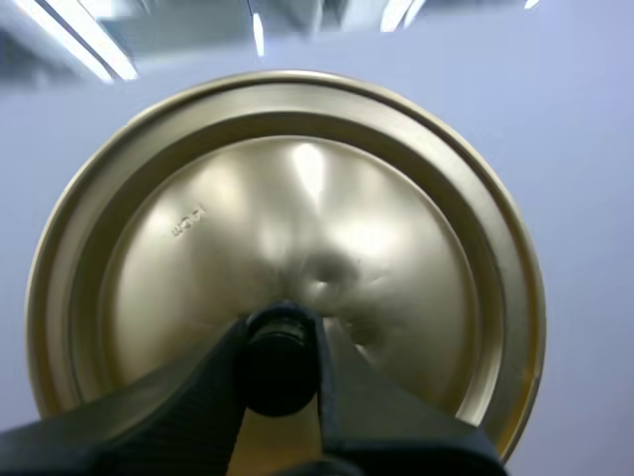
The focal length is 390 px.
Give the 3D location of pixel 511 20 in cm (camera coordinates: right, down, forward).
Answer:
(16.7, -19.4, 34.1)

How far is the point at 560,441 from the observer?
38.6 cm

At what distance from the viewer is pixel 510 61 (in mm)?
340

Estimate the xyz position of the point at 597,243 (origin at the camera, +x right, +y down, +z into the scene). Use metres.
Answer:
(0.254, 0.006, 0.354)

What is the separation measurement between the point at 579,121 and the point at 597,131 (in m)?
0.02

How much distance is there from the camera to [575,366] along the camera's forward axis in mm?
377

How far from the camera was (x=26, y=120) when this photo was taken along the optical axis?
32.6 cm

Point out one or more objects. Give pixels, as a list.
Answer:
- gold lid (286,261)

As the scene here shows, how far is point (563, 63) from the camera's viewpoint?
0.34 metres

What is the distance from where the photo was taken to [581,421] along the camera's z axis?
1.269 feet

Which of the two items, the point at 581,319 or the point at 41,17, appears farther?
the point at 41,17

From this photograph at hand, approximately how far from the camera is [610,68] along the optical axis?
33.8 cm

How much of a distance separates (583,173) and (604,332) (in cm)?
16.1

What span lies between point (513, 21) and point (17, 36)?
1.50 metres

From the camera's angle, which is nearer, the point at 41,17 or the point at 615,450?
the point at 615,450

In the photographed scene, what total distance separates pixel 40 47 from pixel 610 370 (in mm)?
1627

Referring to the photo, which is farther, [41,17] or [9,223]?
[41,17]

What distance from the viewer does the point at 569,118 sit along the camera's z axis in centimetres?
33.9
